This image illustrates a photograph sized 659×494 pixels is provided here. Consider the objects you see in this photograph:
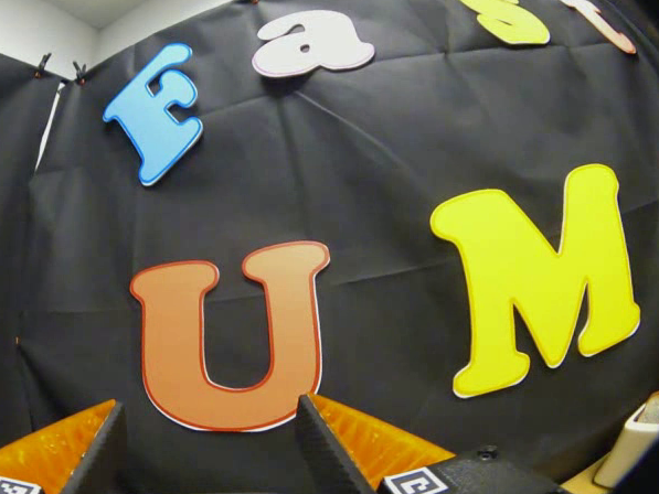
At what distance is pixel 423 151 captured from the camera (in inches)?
16.85

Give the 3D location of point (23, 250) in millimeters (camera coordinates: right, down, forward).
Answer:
(-548, 6, 458)

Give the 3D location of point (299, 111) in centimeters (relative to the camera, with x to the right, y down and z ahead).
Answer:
(-3.2, -22.7, 48.6)

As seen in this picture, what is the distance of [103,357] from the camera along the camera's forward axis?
390 millimetres

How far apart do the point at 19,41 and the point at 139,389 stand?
1617 mm

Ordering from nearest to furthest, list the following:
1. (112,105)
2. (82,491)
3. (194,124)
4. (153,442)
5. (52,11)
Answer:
(82,491), (153,442), (194,124), (112,105), (52,11)

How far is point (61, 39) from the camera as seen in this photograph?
0.985m

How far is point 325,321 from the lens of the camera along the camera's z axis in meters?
0.395

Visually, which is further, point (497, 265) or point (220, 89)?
point (220, 89)

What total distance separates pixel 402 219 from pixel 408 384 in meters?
0.212

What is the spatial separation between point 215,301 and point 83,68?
829 mm

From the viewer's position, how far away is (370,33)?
0.496m

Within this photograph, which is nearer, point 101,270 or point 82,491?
point 82,491

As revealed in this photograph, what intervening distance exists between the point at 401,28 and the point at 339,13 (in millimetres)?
125

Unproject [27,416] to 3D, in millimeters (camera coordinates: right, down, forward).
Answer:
(-476, 341, 356)

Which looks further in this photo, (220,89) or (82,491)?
(220,89)

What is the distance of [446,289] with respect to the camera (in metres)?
0.385

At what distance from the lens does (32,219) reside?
0.480 metres

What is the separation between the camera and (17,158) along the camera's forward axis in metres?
0.484

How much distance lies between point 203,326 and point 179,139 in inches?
13.40

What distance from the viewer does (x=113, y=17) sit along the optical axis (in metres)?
1.176

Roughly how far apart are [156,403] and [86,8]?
1996 millimetres

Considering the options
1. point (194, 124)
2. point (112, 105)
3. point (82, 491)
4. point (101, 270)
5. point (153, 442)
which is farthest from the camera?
point (112, 105)
